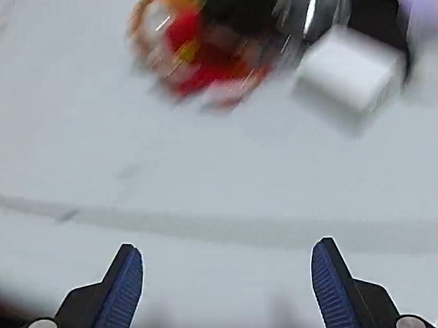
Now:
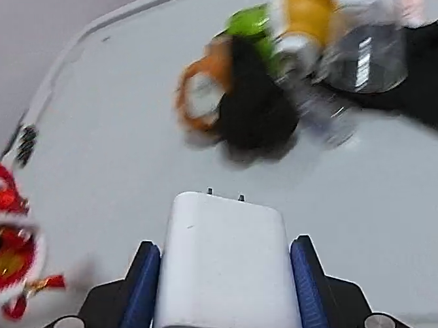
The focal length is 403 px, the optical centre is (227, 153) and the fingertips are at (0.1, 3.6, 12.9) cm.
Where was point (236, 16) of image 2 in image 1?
out of view
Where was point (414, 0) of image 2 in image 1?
out of view
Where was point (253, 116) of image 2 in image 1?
[205, 45]
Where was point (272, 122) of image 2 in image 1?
[221, 52]
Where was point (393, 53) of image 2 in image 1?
[340, 3]
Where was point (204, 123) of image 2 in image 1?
[157, 47]
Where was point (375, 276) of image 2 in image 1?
[316, 205]
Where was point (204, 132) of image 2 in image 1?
[155, 57]
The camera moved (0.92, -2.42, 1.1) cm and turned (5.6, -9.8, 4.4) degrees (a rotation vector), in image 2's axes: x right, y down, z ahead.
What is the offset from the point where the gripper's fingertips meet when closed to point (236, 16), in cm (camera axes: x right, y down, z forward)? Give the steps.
In image 1: out of view, so can't triangulate
Depth ≈ 30.8 cm
Right of the camera ≈ 0.8 cm
Down from the camera ≈ -11.0 cm
From the fingertips = (right, down, depth) − fingertips = (0.8, -11.0, 30.8) − (0.1, 3.6, 12.9) = (0.7, -14.6, 17.9) cm
Between the fingers? no
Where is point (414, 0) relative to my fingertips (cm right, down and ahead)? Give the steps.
In image 1: out of view, so can't triangulate
Depth ≈ 27.4 cm
Right of the camera ≈ 14.6 cm
Down from the camera ≈ -12.0 cm
From the fingertips = (right, down, depth) − fingertips = (14.6, -12.0, 27.4) − (0.1, 3.6, 12.9) = (14.5, -15.6, 14.5) cm
Between the fingers? no
